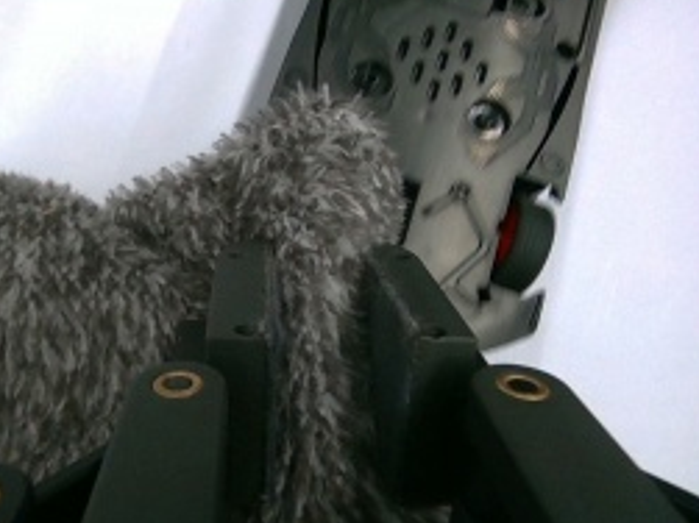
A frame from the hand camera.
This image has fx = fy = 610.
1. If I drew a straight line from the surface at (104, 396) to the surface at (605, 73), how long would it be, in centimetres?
~17.1 centimetres
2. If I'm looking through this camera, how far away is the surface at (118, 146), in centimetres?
Maybe 15.1 centimetres.
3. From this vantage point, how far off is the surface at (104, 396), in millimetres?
90 millimetres.
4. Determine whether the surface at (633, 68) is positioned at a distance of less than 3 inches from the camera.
no
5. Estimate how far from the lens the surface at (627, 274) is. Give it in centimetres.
17.6 centimetres from the camera.
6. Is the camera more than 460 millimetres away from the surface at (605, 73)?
no
